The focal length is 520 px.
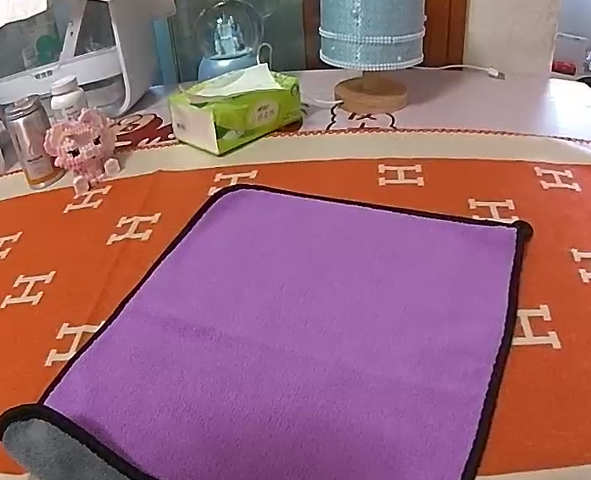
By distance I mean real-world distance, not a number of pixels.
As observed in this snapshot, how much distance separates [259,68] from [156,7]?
274 millimetres

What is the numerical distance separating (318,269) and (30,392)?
9.74 inches

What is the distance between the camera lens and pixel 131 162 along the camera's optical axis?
0.620m

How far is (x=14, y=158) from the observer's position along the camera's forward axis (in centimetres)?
70.9

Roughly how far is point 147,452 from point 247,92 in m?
0.417

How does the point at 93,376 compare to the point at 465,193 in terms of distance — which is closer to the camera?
the point at 93,376

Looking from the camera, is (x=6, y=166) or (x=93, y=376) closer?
(x=93, y=376)

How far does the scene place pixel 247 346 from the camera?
357mm

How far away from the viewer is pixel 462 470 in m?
0.264

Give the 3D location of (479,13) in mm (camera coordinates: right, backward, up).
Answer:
(281, -757, 384)

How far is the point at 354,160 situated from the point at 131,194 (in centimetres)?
24.6

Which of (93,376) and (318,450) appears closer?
(318,450)

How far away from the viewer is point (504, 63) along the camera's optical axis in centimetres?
79.9

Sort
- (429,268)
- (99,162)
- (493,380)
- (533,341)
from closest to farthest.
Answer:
1. (493,380)
2. (533,341)
3. (429,268)
4. (99,162)

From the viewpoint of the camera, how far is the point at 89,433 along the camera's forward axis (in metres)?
0.287

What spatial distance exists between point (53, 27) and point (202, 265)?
56.8 cm

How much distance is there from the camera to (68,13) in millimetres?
653

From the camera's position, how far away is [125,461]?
28.1cm

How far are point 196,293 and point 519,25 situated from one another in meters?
0.693

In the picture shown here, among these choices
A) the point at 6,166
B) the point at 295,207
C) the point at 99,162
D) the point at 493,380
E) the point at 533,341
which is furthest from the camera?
the point at 6,166

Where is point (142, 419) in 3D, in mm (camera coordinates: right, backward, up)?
(-103, -315, -113)

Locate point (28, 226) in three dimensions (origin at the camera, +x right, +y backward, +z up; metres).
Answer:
(-0.304, -0.539, 0.030)

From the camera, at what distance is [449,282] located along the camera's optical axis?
38.8 cm
